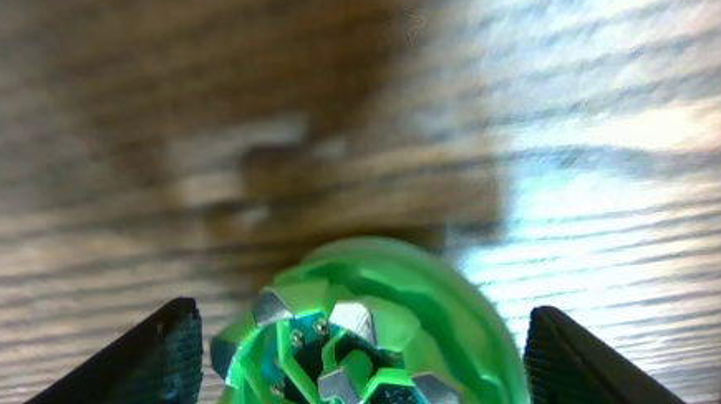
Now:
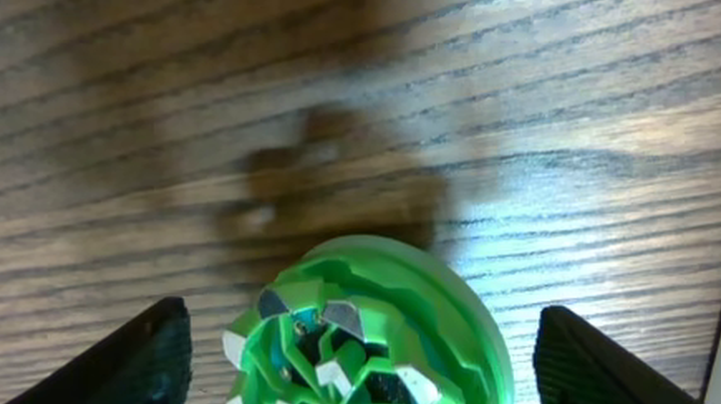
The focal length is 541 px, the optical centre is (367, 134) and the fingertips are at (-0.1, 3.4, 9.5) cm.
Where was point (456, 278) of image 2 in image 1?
[468, 285]
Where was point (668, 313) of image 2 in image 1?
[688, 322]
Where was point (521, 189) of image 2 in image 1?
[532, 190]
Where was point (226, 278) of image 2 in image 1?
[212, 286]
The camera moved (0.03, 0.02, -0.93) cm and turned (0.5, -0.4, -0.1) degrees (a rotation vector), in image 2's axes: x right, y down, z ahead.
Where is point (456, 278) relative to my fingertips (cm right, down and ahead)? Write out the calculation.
Same point in image 1: (468, 285)
Lens distortion: small, but there's too little parallax to triangulate reliably
Estimated depth ≈ 9.9 cm
Right of the camera = (x − centre x) × depth ÷ focal length = (456 − 367) × 9.9 ÷ 541 = 1.6 cm
Down from the camera = (y − centre y) × depth ÷ focal length = (278 − 134) × 9.9 ÷ 541 = 2.6 cm
From the fingertips = (right, down, depth) − fingertips = (1.6, 2.6, 9.9) − (-0.1, 3.4, 9.5) = (1.7, -0.8, 0.4) cm
Is that point where the fingertips would close? maybe
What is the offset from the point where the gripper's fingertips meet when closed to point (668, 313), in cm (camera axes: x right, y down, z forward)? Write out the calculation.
Same point in image 1: (688, 322)
Lens distortion: small
With the camera's turn undone = (688, 322) rotated by (-0.5, 0.4, 0.1) degrees = (694, 329)
Shift in x = 694 − 668 = 26 px
Pixels from centre = 694 − 367 = 327 px
Depth = (focal length × move right − pixels from centre × move ahead) ÷ shift = (541 × 0.03 − 327 × (-0.93)) ÷ 26 = (16.23 − (-304.11)) ÷ 26 = 320.34 ÷ 26 = 12.3 cm
Right of the camera = (x − centre x) × depth ÷ focal length = (668 − 367) × 12.3 ÷ 541 = 6.8 cm
Down from the camera = (y − centre y) × depth ÷ focal length = (313 − 134) × 12.3 ÷ 541 = 4.1 cm
From the fingertips = (right, down, depth) − fingertips = (6.8, 4.1, 12.3) − (-0.1, 3.4, 9.5) = (6.9, 0.7, 2.8) cm
Is that point where the fingertips would close? no
